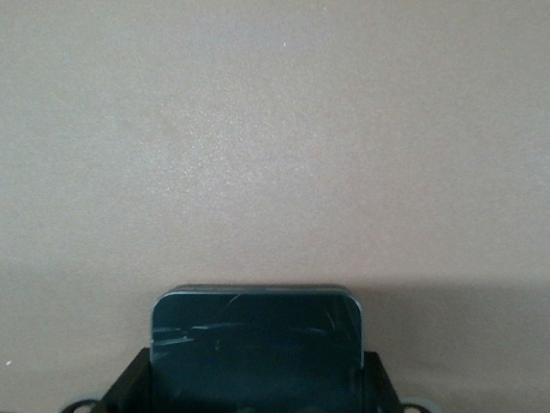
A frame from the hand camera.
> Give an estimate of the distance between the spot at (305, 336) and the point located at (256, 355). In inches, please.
Roughly 0.7 in.
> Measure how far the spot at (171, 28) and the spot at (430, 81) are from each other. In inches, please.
Roughly 4.0 in.
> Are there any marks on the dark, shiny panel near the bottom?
Yes, it has several pale scratches or scuffs across its surface.
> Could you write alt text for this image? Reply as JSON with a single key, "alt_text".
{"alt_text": "A dark, glossy panel with rounded corners at the bottom of the frame, in front of a plain beige surface."}
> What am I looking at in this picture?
It's a view of a mostly bare, greyish-beige surface, with a dark rounded panel and black parts beside it at the bottom edge, probably belonging to a gripper.
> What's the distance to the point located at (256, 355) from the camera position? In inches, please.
Roughly 5.3 in.
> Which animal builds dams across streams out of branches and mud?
The beaver
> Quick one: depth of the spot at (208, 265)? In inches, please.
Roughly 6.0 in.
